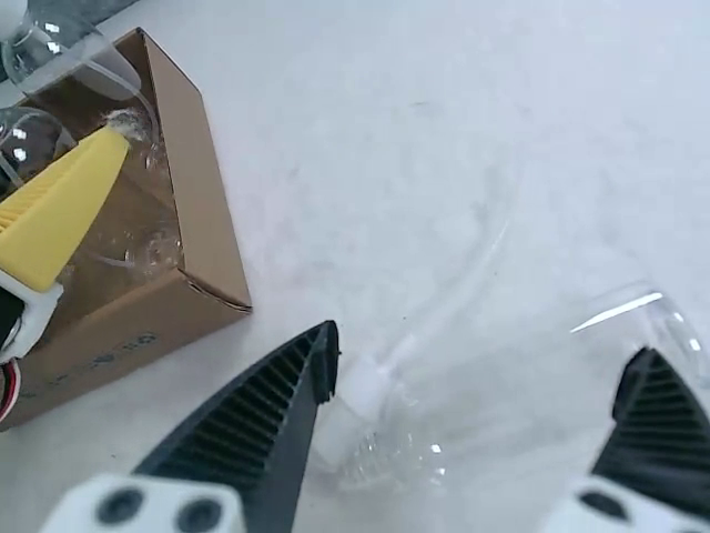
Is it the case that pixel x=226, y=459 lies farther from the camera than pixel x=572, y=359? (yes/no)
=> no
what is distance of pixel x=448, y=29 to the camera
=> around 27 cm
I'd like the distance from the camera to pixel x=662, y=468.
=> around 8 cm
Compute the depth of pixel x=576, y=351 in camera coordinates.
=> around 19 cm
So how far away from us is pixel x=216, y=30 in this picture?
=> around 33 cm
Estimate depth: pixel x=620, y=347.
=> around 18 cm
